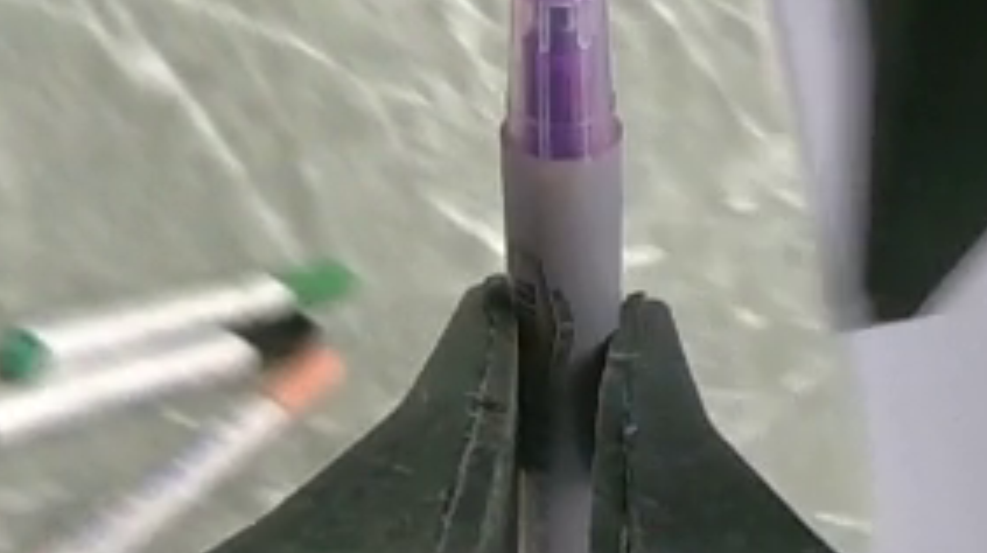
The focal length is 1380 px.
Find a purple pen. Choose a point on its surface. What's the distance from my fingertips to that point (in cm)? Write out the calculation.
Where the fingertips would meet: at (567, 324), depth ~ 14.9 cm
Purple pen: at (565, 134), depth ~ 12.0 cm
Forward = object depth - fingertip depth = 12.0 - 14.9 = -2.9 cm
Right of the fingertips ~ 0.1 cm
Down from the fingertips ~ -2.0 cm
Straight-line distance = sqrt(forward**2 + right**2 + down**2) = sqrt((-2.9)**2 + 0.1**2 + (-2.0)**2) = 3.5 cm
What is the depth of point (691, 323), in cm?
63.4
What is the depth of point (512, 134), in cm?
12.3
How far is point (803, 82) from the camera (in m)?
0.81
